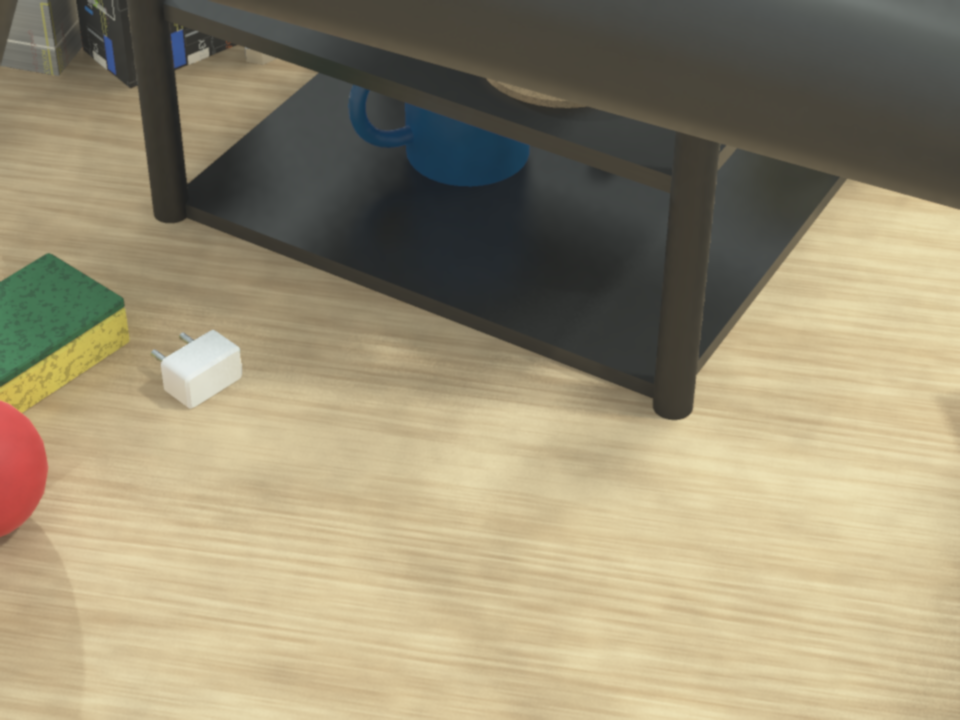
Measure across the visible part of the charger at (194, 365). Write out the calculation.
True size ≈ 4.1 cm
Endpoints: (163, 384), (232, 343)
Apparent size = √((232 − 163)² + (384 − 343)²) = 80 px
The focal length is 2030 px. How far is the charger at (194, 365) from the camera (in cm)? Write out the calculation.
Depth = focal length × true size / apparent size = 2030 × 4.1 / 80 = 104.0 cm
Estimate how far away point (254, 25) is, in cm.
105.3
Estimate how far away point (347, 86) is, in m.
1.25
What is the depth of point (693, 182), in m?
0.94
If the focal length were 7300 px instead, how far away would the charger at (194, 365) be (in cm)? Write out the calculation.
Depth = focal length × true size / apparent size = 7300 × 4.1 / 80 = 374.1 cm
